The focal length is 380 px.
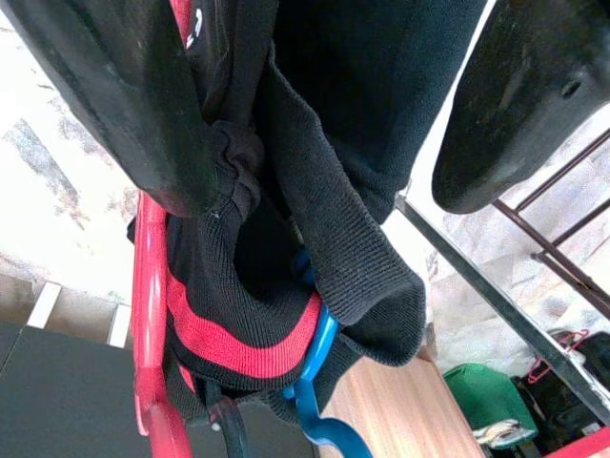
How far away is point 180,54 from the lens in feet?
0.207

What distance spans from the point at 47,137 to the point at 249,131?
2.858 ft

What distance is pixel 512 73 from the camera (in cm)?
6.7

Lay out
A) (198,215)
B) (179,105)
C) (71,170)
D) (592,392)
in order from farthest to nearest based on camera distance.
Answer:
1. (71,170)
2. (592,392)
3. (198,215)
4. (179,105)

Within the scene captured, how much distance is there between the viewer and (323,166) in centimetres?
10.0

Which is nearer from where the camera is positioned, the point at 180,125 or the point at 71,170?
the point at 180,125

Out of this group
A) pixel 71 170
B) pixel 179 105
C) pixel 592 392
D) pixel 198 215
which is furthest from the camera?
pixel 71 170

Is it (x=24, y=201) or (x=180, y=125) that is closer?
(x=180, y=125)

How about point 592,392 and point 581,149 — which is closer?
point 592,392

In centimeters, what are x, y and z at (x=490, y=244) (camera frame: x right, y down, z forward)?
(58.6, 3.7, 118.6)

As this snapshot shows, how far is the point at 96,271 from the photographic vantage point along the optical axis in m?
0.984

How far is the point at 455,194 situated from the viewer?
92 mm

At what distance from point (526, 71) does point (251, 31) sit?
0.066 meters

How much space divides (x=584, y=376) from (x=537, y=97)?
434 millimetres

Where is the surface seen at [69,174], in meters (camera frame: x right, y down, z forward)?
(-0.517, -0.129, 0.831)

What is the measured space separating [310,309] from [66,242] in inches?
39.57

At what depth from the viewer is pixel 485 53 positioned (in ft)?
0.241

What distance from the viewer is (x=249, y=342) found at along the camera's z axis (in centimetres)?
10.4

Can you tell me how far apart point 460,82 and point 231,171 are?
0.057m

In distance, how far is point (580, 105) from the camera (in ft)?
0.203

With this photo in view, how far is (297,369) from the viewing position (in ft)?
0.356

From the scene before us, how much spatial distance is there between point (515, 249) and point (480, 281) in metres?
0.859

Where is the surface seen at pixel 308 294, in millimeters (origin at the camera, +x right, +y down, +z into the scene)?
(1, 17, 106)
